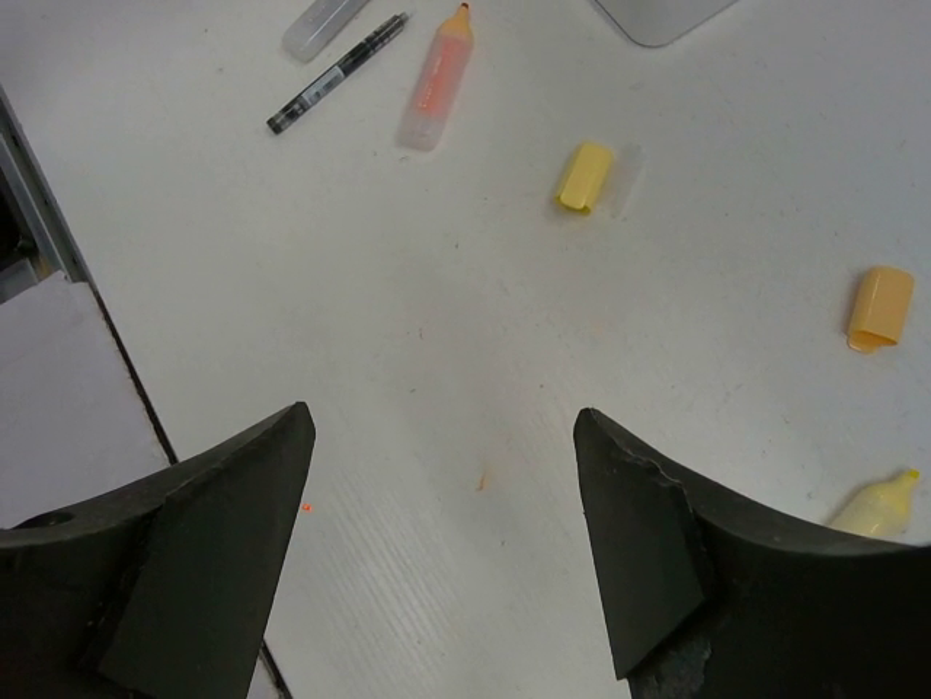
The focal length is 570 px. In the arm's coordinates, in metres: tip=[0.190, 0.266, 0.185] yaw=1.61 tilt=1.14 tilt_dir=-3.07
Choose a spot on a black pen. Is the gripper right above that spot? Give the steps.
Black pen: pixel (389, 29)
Spot straight below the gripper: (474, 466)
Offset right in the picture ≈ -0.056 m
Offset up in the picture ≈ 0.272 m
Picture right, in the arm's axes = (cos(yaw), sin(yaw)) = (cos(1.61), sin(1.61)) = (-0.039, 0.999)
Picture up, in the arm's axes = (-sin(yaw), cos(yaw)) = (-0.999, -0.039)
Move = offset right · picture right + offset up · picture up = -0.056 · (-0.039, 0.999) + 0.272 · (-0.999, -0.039) = (-0.270, -0.067) m
Target = tip + move = (0.190, 0.266) + (-0.270, -0.067) = (-0.080, 0.199) m
Distance to move = √((-0.270)² + (-0.067)²) = 0.278 m
Lined up (within 0.02 m)? 0.278 ≥ 0.02, so no
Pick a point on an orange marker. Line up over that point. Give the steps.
Orange marker: pixel (434, 95)
Spot straight below the gripper: (474, 466)
Offset right in the picture ≈ -0.025 m
Offset up in the picture ≈ 0.219 m
Picture right, in the arm's axes = (cos(yaw), sin(yaw)) = (cos(1.61), sin(1.61)) = (-0.039, 0.999)
Picture up, in the arm's axes = (-sin(yaw), cos(yaw)) = (-0.999, -0.039)
Move = offset right · picture right + offset up · picture up = -0.025 · (-0.039, 0.999) + 0.219 · (-0.999, -0.039) = (-0.218, -0.034) m
Target = tip + move = (0.190, 0.266) + (-0.218, -0.034) = (-0.028, 0.232) m
Distance to move = √((-0.218)² + (-0.034)²) = 0.221 m
Lined up before the move (within 0.02 m)? 0.221 ≥ 0.02, so no
